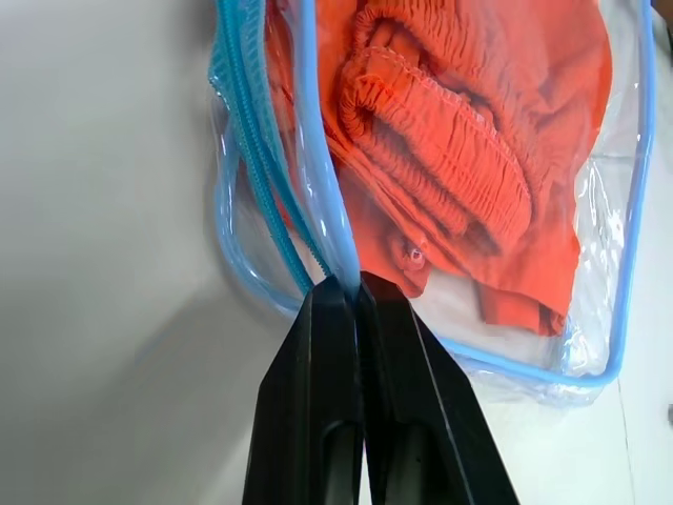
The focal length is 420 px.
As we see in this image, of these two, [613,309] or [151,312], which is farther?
[613,309]

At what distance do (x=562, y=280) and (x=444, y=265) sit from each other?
67mm

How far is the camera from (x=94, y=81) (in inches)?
3.73

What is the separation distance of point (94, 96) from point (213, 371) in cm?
6.9

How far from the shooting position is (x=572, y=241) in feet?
0.562

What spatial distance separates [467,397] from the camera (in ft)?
0.203

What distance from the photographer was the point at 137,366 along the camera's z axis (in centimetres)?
9.0

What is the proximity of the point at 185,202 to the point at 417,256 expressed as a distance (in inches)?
2.72

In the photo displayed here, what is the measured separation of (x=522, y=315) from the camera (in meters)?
0.166

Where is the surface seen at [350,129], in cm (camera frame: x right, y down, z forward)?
(0.5, -3.0, 10.3)

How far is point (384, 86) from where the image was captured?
0.099 meters

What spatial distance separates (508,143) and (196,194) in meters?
0.095

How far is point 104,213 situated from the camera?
0.302 feet

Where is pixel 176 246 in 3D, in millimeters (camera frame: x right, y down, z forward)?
(-37, -1, 98)

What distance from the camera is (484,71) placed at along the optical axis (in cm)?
12.2

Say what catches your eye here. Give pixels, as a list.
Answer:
- clear plastic pouch (590, 222)

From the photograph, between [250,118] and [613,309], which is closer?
[250,118]

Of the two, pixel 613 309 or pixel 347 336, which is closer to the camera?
pixel 347 336
